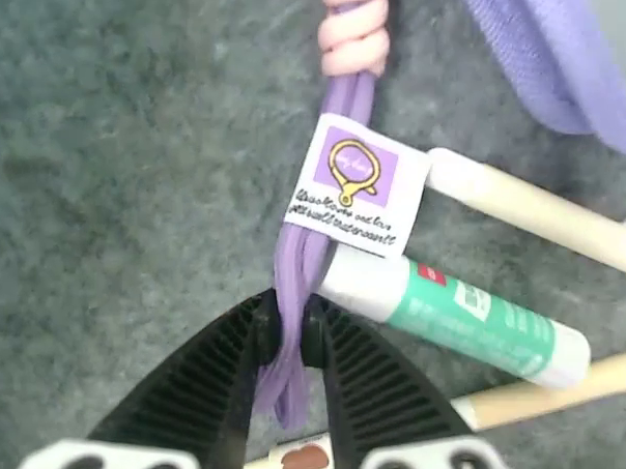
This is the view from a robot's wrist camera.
Give the depth of point 623,401 relative to the camera. Roughly is fine. Reply in plain English.
Approximately 154 mm.
Is point 419,426 nearer than 50 mm to the camera or not? Answer yes or no.
No.
depth from camera for point 206,125
Roughly is fine. Reply in plain English.
Point 206,125 sits about 127 mm away.
